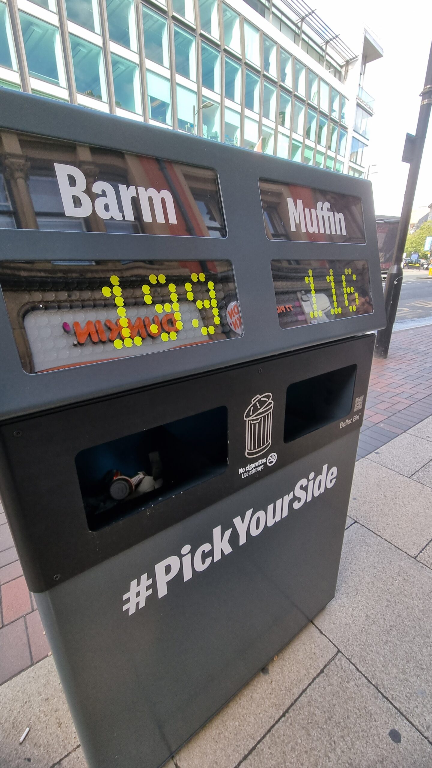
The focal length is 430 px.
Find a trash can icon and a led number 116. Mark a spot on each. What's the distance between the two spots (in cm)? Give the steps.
Trash can icon: at (259, 424), depth ≈ 95.1 cm
Led number 116: at (345, 289), depth ≈ 102.9 cm
Difference in the image plane ≈ 37.8 cm
Depth difference = 102.9 - 95.1 = 7.8 cm
Straight-line distance = √(difference in the image plane² + depth difference²) = √(37.8² + 7.8²) = 38.6 cm
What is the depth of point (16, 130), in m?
0.595
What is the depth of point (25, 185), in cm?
61.1
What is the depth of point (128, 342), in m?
0.698
